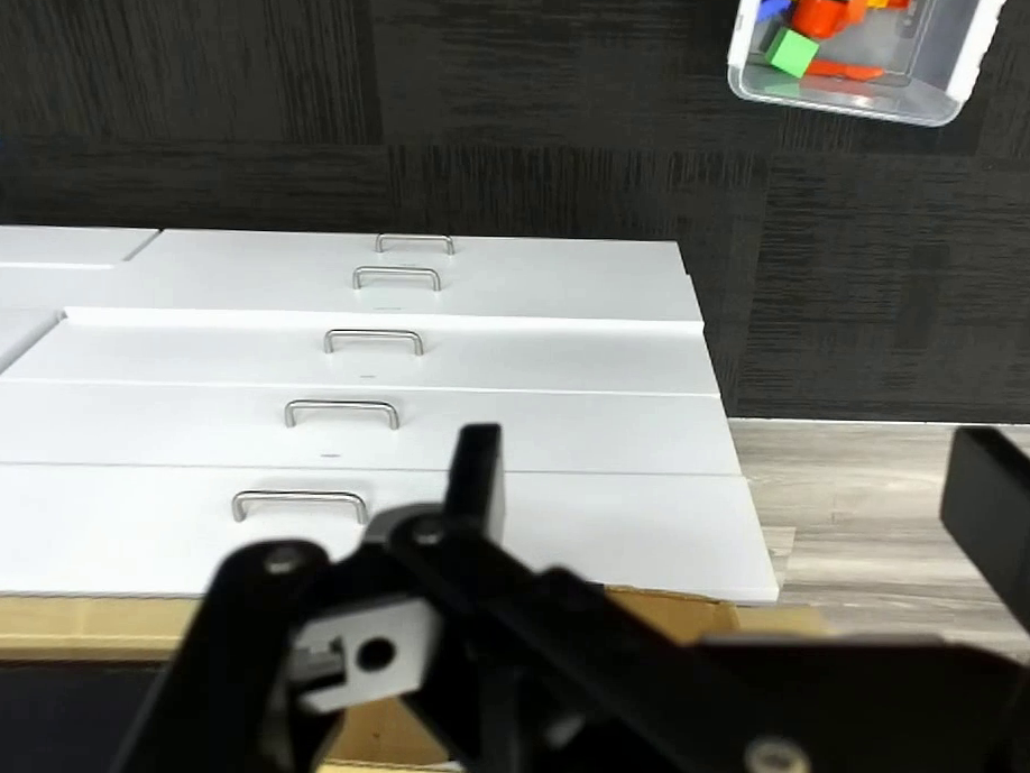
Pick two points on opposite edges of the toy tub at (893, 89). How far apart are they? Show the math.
True span ≈ 34.3 cm
Edges: (729, 46), (987, 46)
Apparent span = 987 - 729 = 258 px
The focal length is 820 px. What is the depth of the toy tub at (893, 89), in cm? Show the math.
Depth = focal length × true span / apparent span = 820 × 34.3 / 258 = 109.0 cm
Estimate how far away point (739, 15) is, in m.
1.116
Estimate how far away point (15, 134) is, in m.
1.283
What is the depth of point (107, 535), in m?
0.668
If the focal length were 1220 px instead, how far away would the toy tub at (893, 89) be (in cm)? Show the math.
Depth = focal length × true span / apparent span = 1220 × 34.3 / 258 = 162.2 cm
